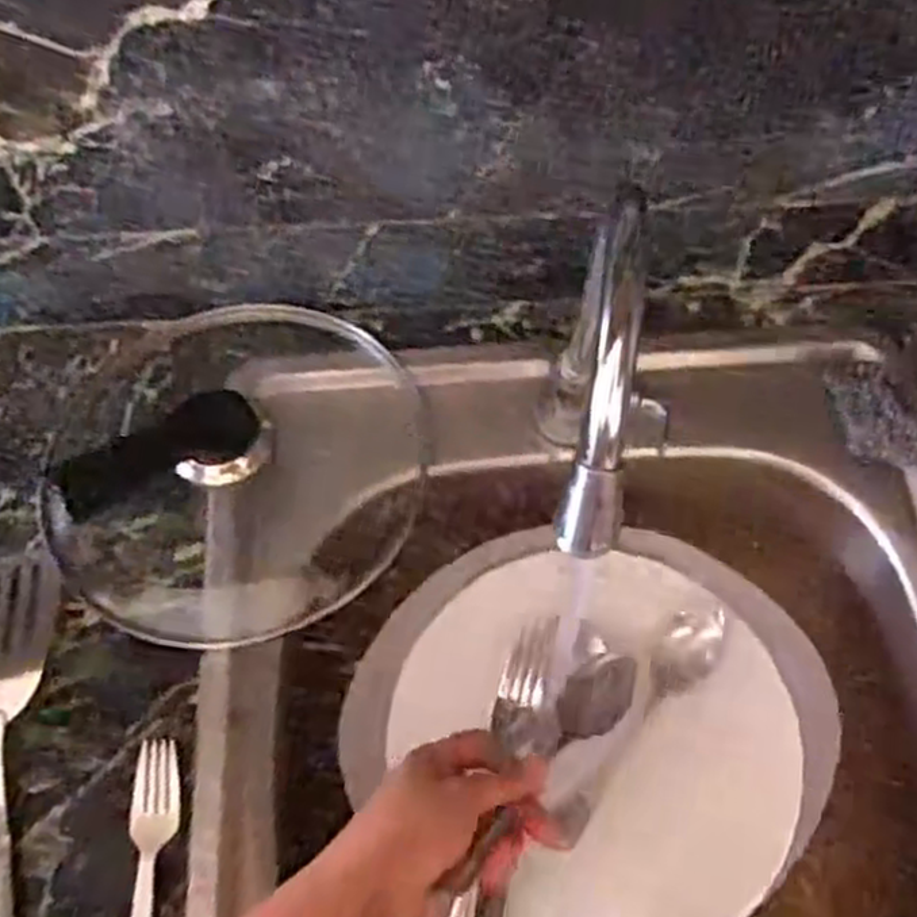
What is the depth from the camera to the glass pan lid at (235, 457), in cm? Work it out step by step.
Edge pixels: (39, 479), (428, 477)
Physical size across the view ≈ 25.2 cm
Size in pixels = sqrt((428 - 39)^2 + (479 - 477)^2) = 389 px
Focal length ≈ 990 px
Distance = focal length * physical size / size in pixels = 990 * 25.2 / 389 = 64.1 cm
